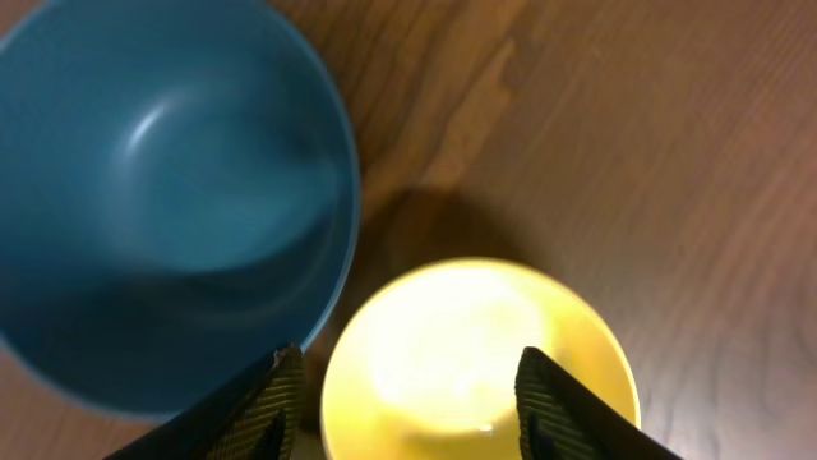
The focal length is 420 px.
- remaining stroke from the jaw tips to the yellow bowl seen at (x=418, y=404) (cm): 7.6
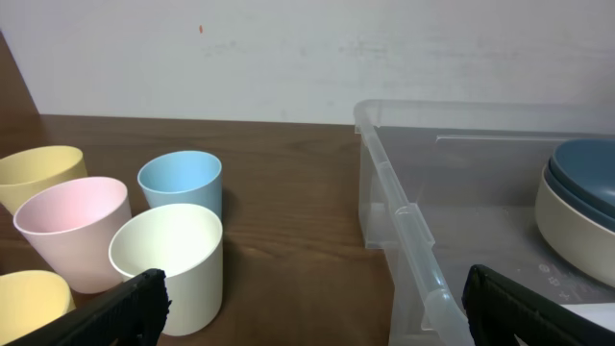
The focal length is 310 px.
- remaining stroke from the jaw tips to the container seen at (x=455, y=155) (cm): 25.1
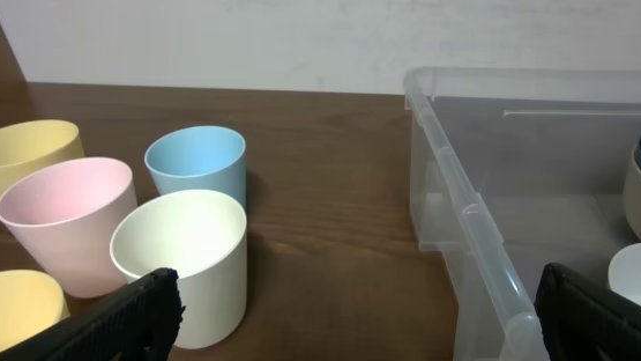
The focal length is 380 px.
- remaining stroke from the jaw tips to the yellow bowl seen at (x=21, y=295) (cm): 7.5
